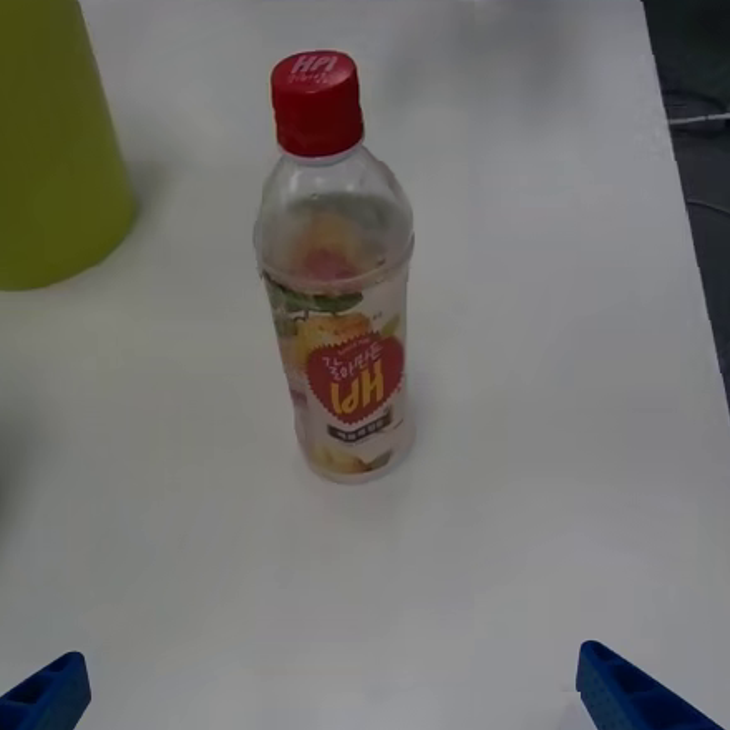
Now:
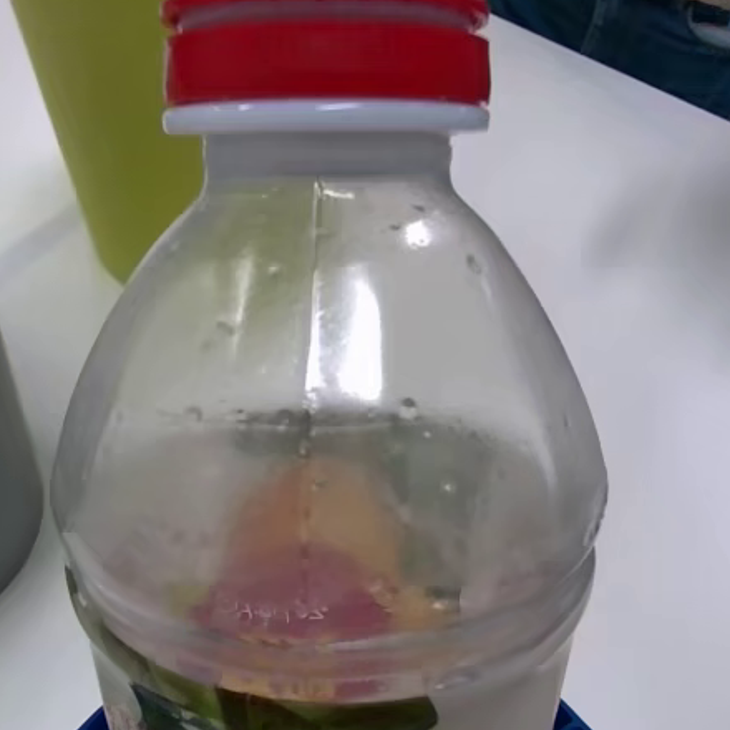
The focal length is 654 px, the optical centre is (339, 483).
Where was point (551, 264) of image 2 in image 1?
hidden
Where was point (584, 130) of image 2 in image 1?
[343, 12]
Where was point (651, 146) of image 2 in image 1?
[406, 0]
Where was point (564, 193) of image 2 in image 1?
hidden
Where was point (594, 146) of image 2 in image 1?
[356, 20]
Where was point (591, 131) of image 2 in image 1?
[349, 11]
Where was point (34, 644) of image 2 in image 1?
[18, 560]
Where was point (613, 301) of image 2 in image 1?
[414, 123]
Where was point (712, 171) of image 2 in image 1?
out of view
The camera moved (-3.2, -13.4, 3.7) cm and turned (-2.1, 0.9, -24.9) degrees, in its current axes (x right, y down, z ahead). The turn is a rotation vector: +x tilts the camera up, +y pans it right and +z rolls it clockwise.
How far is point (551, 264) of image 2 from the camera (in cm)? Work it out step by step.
Match in image 1: hidden, so can't triangulate
Depth ~ 53.5 cm
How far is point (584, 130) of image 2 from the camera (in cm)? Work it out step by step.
Match in image 1: (343, 12)
Lens distortion: small
Without the rotation = (343, 12) rotated by (2.1, -0.9, 24.9) degrees = (541, 21)
Shift in y = 21 - 130 = -109 px
Pixels from centre = 21 - 483 = -462 px
Depth = (focal length * move down - pixels from centre * move ahead) / shift = (654 * (-13.4) - (-462) * 3.7) / (-109) = (-8763.6 - (-1709.4)) / (-109) = -7054.2 / (-109) = 64.7 cm
